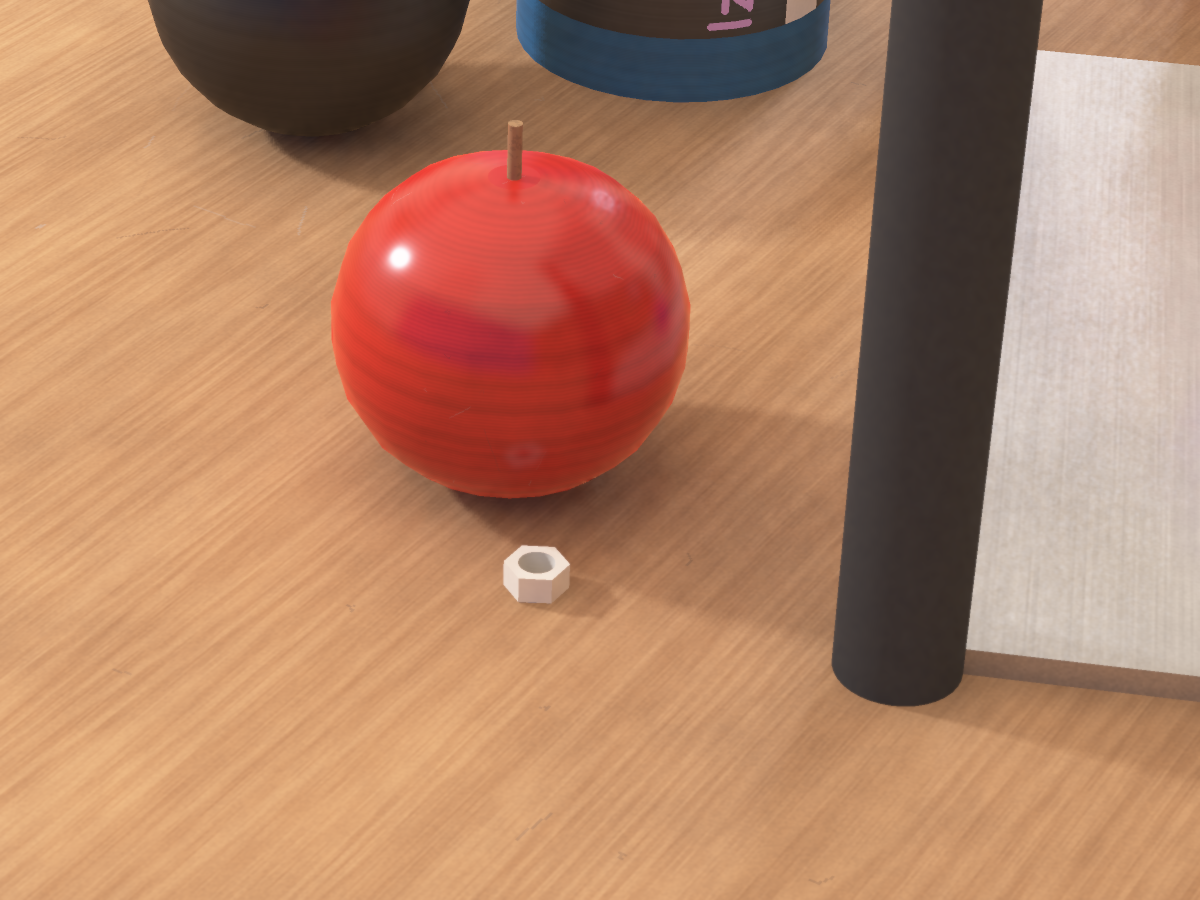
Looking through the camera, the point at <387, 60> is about 65.1 cm away.
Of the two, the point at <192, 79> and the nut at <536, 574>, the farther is the point at <192, 79>.
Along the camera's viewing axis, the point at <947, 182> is 47.3 cm out.
